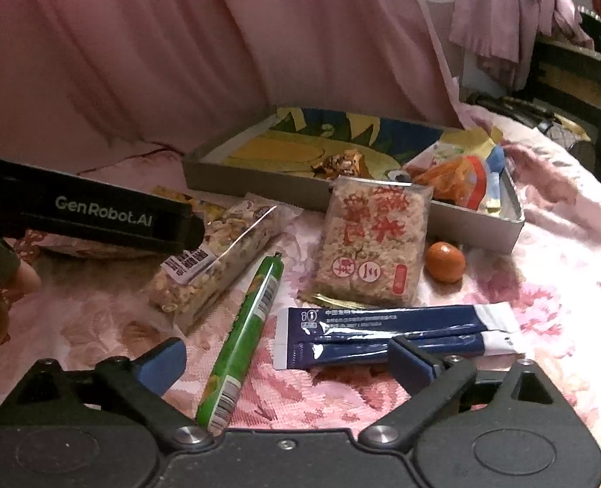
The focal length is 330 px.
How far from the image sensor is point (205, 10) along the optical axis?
415mm

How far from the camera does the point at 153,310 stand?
20.3 centimetres

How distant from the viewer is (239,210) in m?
0.257

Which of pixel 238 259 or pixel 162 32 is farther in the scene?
pixel 162 32

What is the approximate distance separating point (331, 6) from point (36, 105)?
515 mm

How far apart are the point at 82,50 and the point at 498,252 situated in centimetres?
60.1

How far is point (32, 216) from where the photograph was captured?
0.080m

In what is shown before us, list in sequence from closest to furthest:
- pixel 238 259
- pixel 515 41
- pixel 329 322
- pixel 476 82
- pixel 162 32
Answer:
pixel 329 322 → pixel 238 259 → pixel 162 32 → pixel 515 41 → pixel 476 82

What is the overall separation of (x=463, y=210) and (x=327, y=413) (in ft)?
0.640

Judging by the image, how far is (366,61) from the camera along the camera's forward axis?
464 mm

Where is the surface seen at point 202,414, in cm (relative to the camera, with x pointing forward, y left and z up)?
(14.6, 5.0, -8.7)

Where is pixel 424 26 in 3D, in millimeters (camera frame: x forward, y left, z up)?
(383, -187, 326)

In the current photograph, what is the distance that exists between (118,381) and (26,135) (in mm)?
551

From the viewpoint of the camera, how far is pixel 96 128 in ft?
1.473

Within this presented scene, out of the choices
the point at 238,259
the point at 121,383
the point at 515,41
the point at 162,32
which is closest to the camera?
the point at 121,383

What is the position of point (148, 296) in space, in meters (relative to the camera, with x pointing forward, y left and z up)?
(0.216, 0.109, -0.037)

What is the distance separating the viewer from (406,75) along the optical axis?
1.452 feet

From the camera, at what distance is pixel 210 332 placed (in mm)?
201

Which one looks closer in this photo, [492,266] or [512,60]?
[492,266]

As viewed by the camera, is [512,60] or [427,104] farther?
[512,60]

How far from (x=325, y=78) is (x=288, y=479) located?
0.563 m

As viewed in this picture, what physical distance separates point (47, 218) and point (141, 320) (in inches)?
5.20

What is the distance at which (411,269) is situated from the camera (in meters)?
0.221
